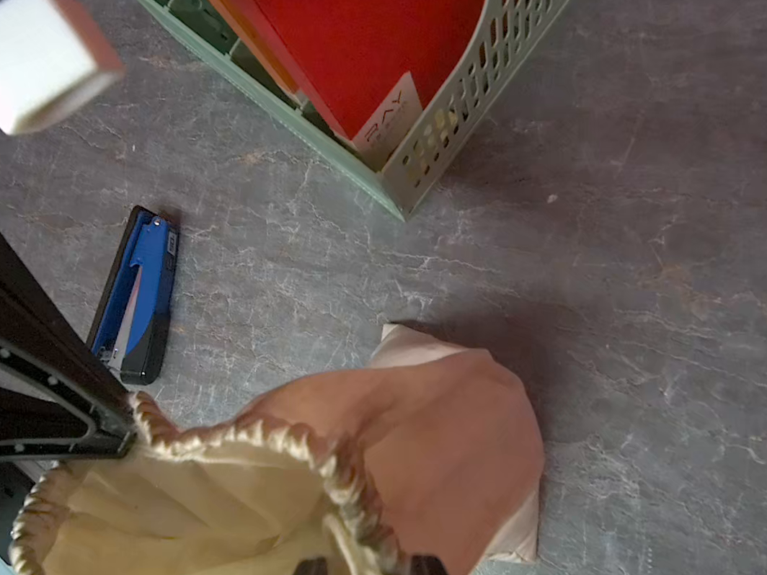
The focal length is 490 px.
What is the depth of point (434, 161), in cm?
38.2
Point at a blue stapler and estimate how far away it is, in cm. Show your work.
Pixel: (127, 336)
Edges: (105, 288), (169, 306)
Apparent size = √((169 − 105)² + (306 − 288)²) = 66 px
Physical size ≈ 5.8 cm
Depth = focal length × physical size / apparent size = 490 × 5.8 / 66 = 43.1 cm
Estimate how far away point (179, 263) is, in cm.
47.4
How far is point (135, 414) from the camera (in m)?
0.16
